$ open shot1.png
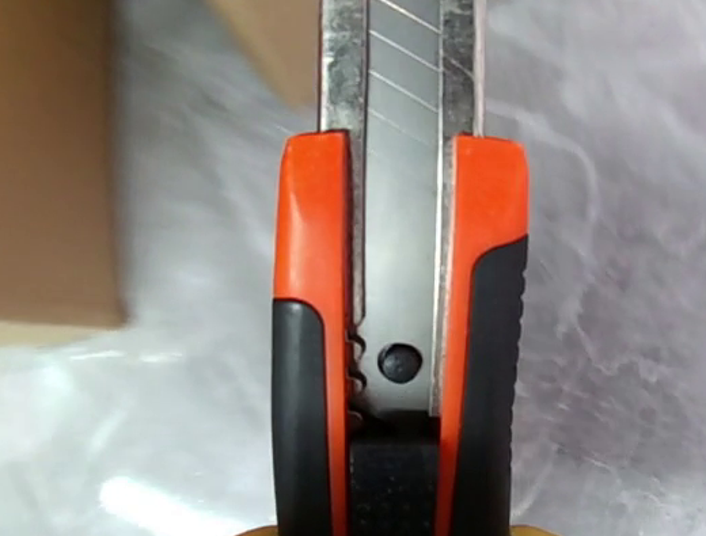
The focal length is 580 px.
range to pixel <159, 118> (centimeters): 20.4
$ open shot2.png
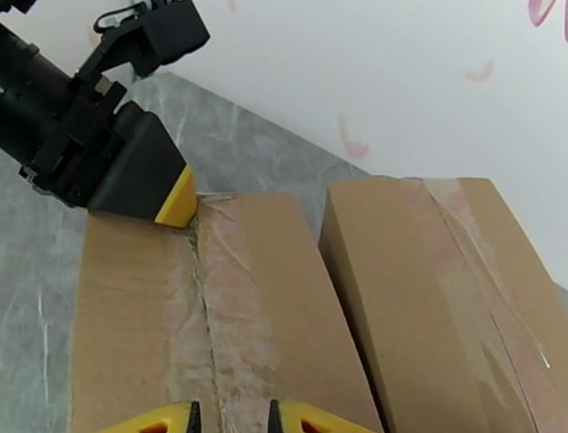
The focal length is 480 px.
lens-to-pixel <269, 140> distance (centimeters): 64.2
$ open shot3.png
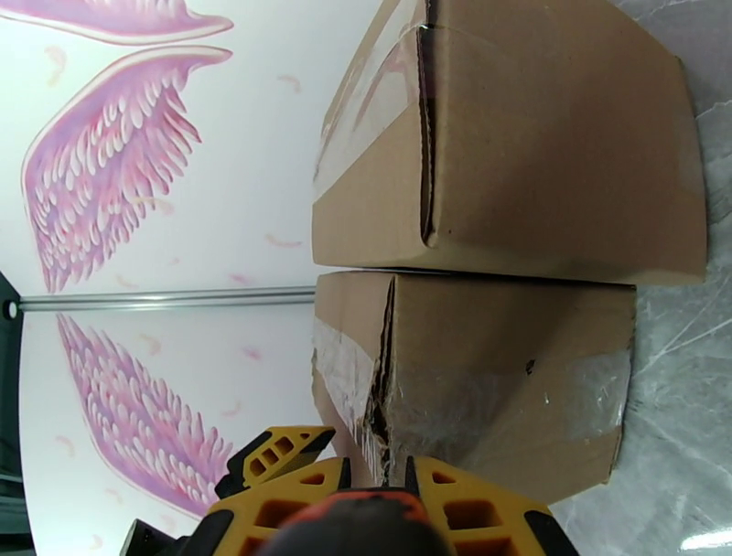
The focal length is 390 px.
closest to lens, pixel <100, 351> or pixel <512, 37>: pixel <512, 37>
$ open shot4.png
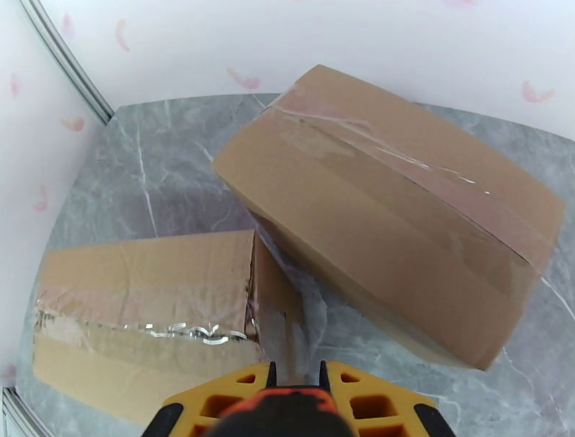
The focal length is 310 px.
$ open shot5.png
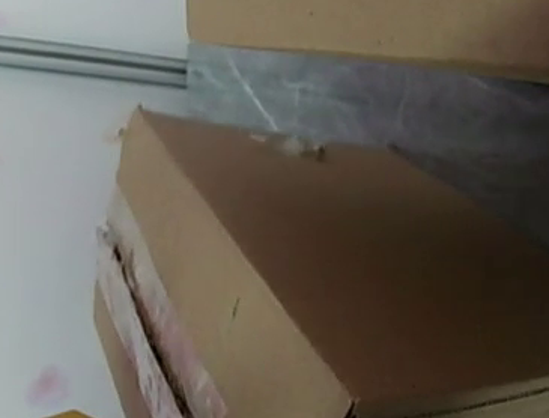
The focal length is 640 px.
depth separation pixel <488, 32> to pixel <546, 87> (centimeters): 18.1
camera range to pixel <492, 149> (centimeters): 31.2
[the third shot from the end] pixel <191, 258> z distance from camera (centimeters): 71.5
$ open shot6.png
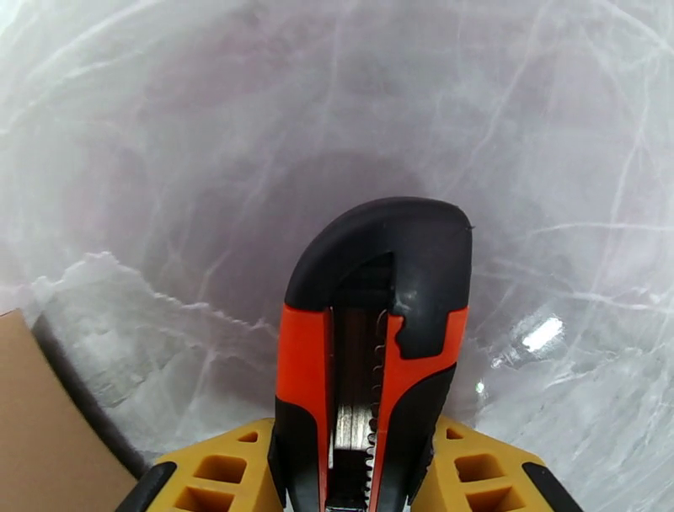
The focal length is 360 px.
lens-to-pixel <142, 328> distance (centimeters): 10.2
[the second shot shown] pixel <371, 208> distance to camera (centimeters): 29.5
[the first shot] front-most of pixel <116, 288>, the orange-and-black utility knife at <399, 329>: orange-and-black utility knife at <399, 329>
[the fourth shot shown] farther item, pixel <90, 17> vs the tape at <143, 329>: pixel <90, 17>
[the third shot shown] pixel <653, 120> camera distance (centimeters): 11.6
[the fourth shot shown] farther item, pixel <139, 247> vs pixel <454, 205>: pixel <139, 247>
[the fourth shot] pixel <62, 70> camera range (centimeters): 46.4
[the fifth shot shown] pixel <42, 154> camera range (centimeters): 74.4
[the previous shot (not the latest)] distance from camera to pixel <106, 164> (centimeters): 77.4
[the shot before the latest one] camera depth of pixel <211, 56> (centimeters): 70.5
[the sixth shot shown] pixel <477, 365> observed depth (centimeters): 9.0
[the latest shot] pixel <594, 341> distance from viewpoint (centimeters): 8.4
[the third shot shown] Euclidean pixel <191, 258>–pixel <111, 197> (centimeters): 22.9
